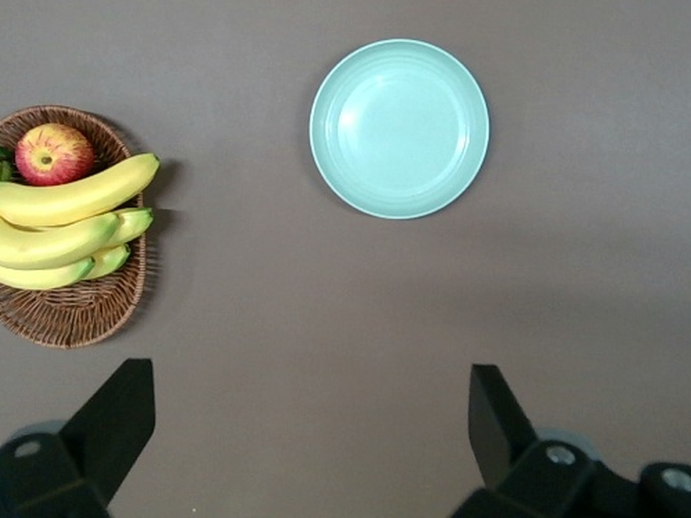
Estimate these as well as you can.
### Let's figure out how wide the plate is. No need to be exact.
My estimate is 20 cm.

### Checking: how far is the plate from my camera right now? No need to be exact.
About 62 cm from the camera.

